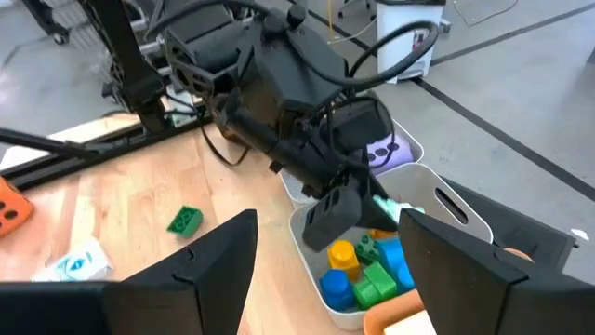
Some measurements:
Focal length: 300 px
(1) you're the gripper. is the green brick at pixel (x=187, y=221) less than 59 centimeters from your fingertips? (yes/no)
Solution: yes
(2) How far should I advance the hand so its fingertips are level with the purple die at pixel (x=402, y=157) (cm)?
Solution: ~28.9 centimeters
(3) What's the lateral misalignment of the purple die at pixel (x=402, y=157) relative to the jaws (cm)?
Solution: right: 12.8 centimeters
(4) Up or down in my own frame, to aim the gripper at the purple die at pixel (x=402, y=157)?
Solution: down
